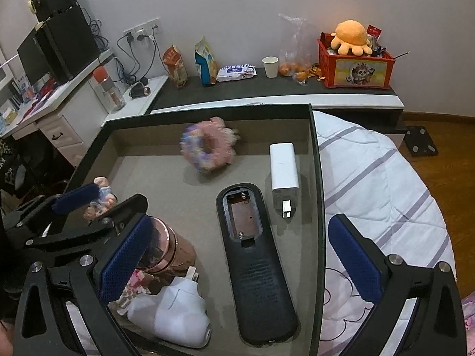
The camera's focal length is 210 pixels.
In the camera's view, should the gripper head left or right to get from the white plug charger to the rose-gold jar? Left.
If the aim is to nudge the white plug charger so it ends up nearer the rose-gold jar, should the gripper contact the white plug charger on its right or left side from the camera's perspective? Right.
